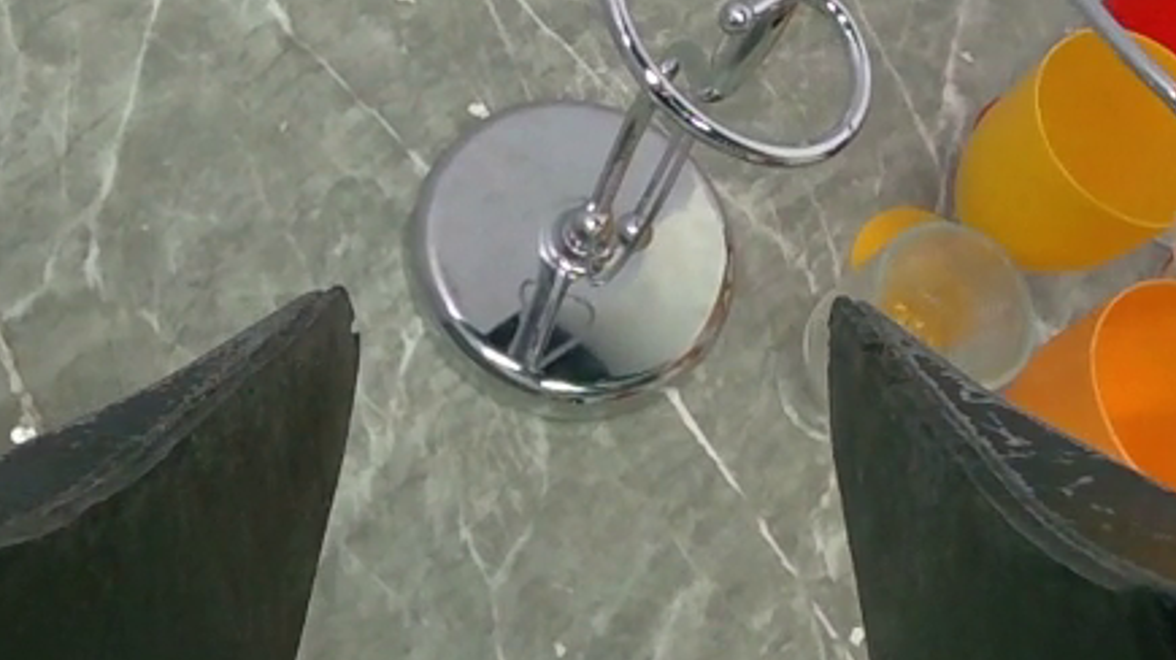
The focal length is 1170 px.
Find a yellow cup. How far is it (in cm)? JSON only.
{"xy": [1047, 185], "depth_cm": 42.6}
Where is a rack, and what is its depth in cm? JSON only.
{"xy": [569, 242], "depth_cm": 49.8}
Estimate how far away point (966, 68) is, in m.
0.641
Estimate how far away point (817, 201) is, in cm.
57.7
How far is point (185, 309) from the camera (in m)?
0.471
